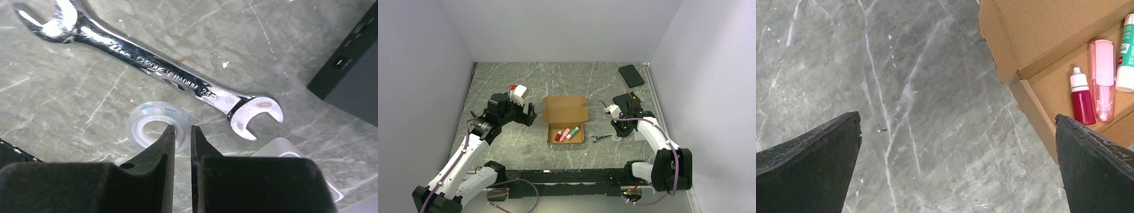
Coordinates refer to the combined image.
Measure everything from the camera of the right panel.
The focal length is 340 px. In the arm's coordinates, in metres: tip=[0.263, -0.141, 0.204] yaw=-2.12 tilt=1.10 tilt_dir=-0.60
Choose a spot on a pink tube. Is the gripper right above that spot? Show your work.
Pink tube: at (1102, 79)
Spot straight below the gripper: (946, 137)
Gap right in the image ≈ 0.157 m
Gap up in the image ≈ 0.060 m
Image right, in the arm's axes = (cos(yaw), sin(yaw)) = (cos(-2.12), sin(-2.12)) = (-0.522, -0.853)
Image up, in the arm's axes = (-sin(yaw), cos(yaw)) = (0.853, -0.522)
Move = gap right × image right + gap up × image up = 0.157 × (-0.522, -0.853) + 0.060 × (0.853, -0.522) = (-0.031, -0.165) m
Goal = tip + move = (0.263, -0.141) + (-0.031, -0.165) = (0.232, -0.306) m
Length of the move = √((-0.031)² + (-0.165)²) = 0.168 m
Lined up (within 0.02 m)? 0.168 ≥ 0.02, so no
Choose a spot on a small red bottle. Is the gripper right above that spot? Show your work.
Small red bottle: at (1083, 103)
Spot straight below the gripper: (946, 137)
Gap right in the image ≈ 0.133 m
Gap up in the image ≈ 0.035 m
Image right, in the arm's axes = (cos(yaw), sin(yaw)) = (cos(-2.12), sin(-2.12)) = (-0.522, -0.853)
Image up, in the arm's axes = (-sin(yaw), cos(yaw)) = (0.853, -0.522)
Move = gap right × image right + gap up × image up = 0.133 × (-0.522, -0.853) + 0.035 × (0.853, -0.522) = (-0.040, -0.132) m
Goal = tip + move = (0.263, -0.141) + (-0.040, -0.132) = (0.223, -0.273) m
Length of the move = √((-0.040)² + (-0.132)²) = 0.138 m
Lined up (within 0.02 m)? 0.138 ≥ 0.02, so no
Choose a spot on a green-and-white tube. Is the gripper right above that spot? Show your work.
Green-and-white tube: at (1129, 52)
Spot straight below the gripper: (946, 137)
Gap right in the image ≈ 0.186 m
Gap up in the image ≈ 0.088 m
Image right, in the arm's axes = (cos(yaw), sin(yaw)) = (cos(-2.12), sin(-2.12)) = (-0.522, -0.853)
Image up, in the arm's axes = (-sin(yaw), cos(yaw)) = (0.853, -0.522)
Move = gap right × image right + gap up × image up = 0.186 × (-0.522, -0.853) + 0.088 × (0.853, -0.522) = (-0.022, -0.205) m
Goal = tip + move = (0.263, -0.141) + (-0.022, -0.205) = (0.241, -0.346) m
Length of the move = √((-0.022)² + (-0.205)²) = 0.206 m
Lined up (within 0.02 m)? 0.206 ≥ 0.02, so no
